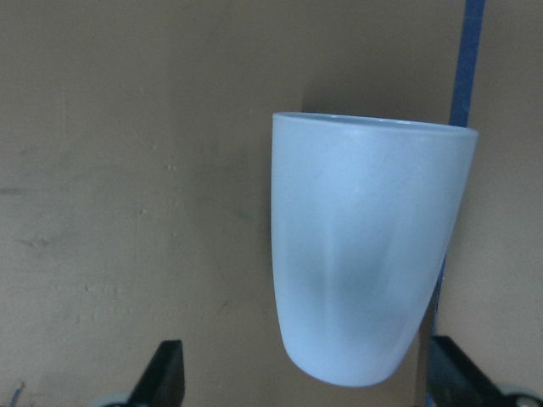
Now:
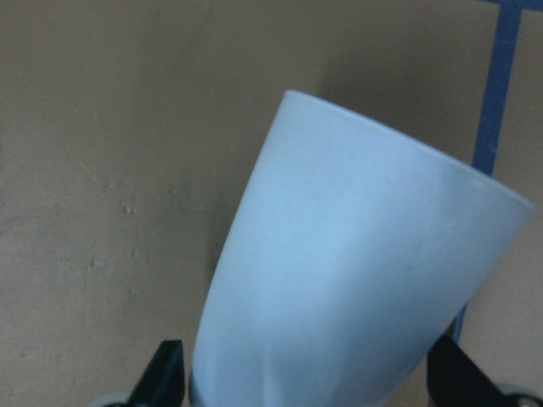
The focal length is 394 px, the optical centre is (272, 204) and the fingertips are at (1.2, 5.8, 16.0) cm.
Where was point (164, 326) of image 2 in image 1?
[200, 262]
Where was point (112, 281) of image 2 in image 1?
[157, 225]
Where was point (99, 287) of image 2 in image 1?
[147, 231]
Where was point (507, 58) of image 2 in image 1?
[475, 32]
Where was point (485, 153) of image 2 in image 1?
[460, 112]
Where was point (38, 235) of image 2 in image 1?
[97, 189]
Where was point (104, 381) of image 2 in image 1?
[153, 309]
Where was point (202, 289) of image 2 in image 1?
[231, 232]
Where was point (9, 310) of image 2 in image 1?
[75, 251]
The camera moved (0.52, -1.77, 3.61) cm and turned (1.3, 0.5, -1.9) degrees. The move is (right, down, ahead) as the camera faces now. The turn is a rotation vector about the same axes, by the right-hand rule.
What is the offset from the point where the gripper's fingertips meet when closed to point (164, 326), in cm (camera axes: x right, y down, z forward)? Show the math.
In image 1: (200, 262)
Lens distortion: small
Without the rotation = (200, 262) rotated by (-1.3, -0.5, 1.9) degrees = (194, 269)
Disparity in y = 269 - 326 = -57 px
Pixels from centre = 269 - 204 = 65 px
Depth = (focal length * move down - pixels from centre * move ahead) / disparity = (394 * (-1.77) - 65 * 3.61) / (-57) = (-697.38 - 234.65) / (-57) = -932.03 / (-57) = 16.4 cm
Right of the camera = (x - centre x) * depth / focal length = (164 - 272) * 16.4 / 394 = -4.5 cm
Down from the camera = (y - centre y) * depth / focal length = (326 - 204) * 16.4 / 394 = 5.1 cm
From the fingertips = (right, down, depth) - fingertips = (-4.5, 5.1, 16.4) - (1.2, 5.8, 16.0) = (-5.7, -0.7, 0.4) cm
Would closing now pinch that exact spot? no
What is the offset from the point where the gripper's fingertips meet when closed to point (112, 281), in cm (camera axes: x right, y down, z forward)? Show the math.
In image 1: (157, 225)
Lens distortion: small
Without the rotation = (157, 225) rotated by (-1.3, -0.5, 1.9) degrees = (152, 230)
Disparity in y = 230 - 281 = -51 px
Pixels from centre = 230 - 204 = 26 px
Depth = (focal length * move down - pixels from centre * move ahead) / disparity = (394 * (-1.77) - 26 * 3.61) / (-51) = (-697.38 - 93.86) / (-51) = -791.24 / (-51) = 15.5 cm
Right of the camera = (x - centre x) * depth / focal length = (112 - 272) * 15.5 / 394 = -6.3 cm
Down from the camera = (y - centre y) * depth / focal length = (281 - 204) * 15.5 / 394 = 3.0 cm
From the fingertips = (right, down, depth) - fingertips = (-6.3, 3.0, 15.5) - (1.2, 5.8, 16.0) = (-7.5, -2.8, -0.5) cm
Would closing now pinch that exact spot? no
